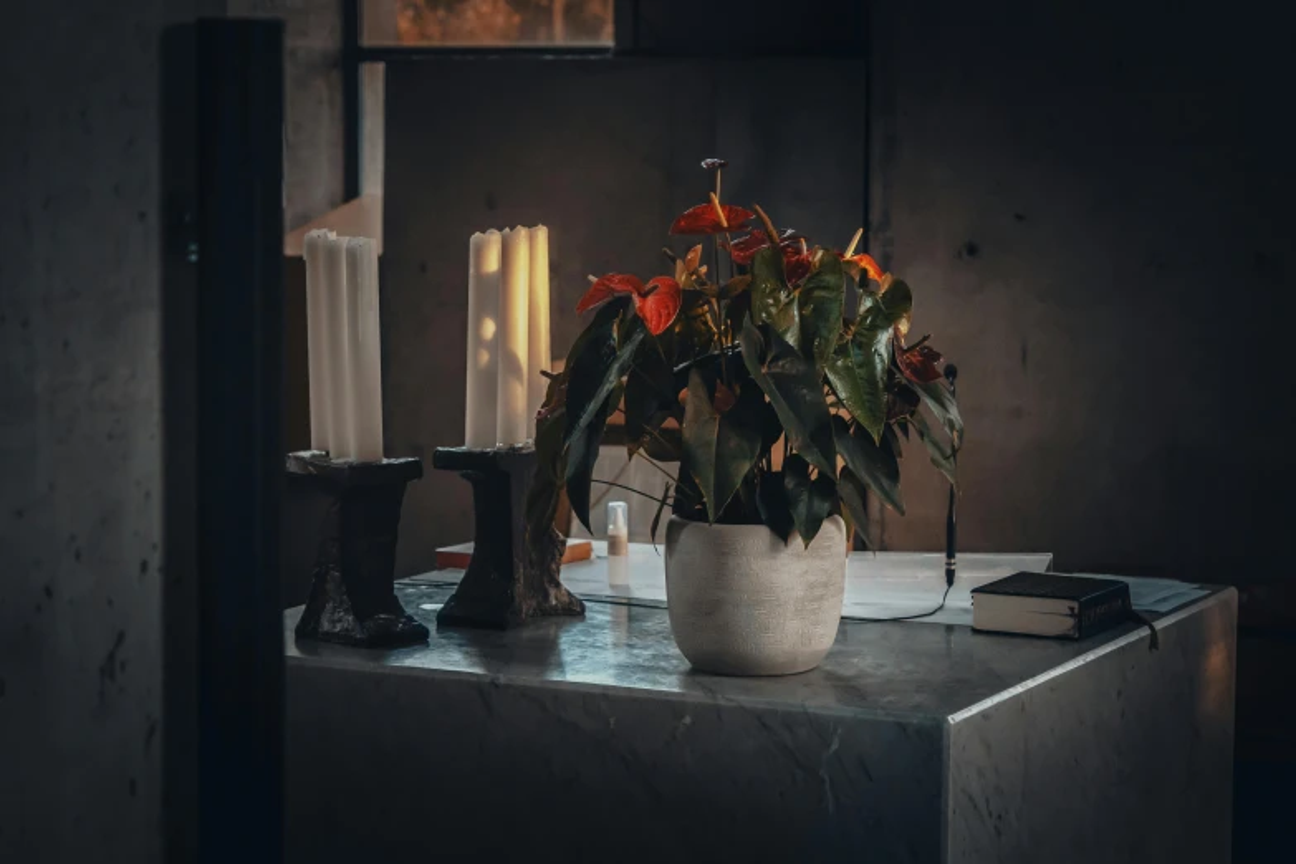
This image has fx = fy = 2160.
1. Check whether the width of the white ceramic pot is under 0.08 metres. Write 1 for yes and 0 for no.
0
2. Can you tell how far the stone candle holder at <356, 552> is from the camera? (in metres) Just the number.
2.39
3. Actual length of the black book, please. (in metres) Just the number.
0.18
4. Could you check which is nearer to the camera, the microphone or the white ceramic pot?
white ceramic pot
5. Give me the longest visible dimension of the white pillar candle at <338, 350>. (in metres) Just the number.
0.24
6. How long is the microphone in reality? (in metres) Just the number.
0.29
